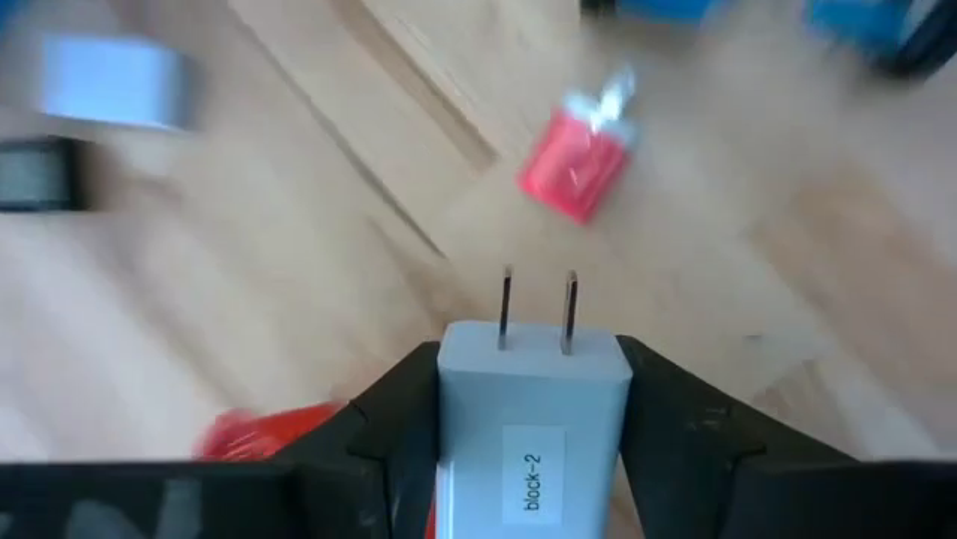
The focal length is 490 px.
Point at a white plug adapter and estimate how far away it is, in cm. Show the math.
Location: (533, 379)
Opposite edges: (439, 404), (623, 406)
Size in the image = sqrt((623 - 439)^2 + (406 - 404)^2) = 184 px
Real size: about 3.3 cm
Distance from the camera = focal length * real size / size in the image = 490 * 3.3 / 184 = 8.8 cm
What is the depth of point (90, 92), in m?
0.21
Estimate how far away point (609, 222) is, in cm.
17.9
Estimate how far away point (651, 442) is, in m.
0.08
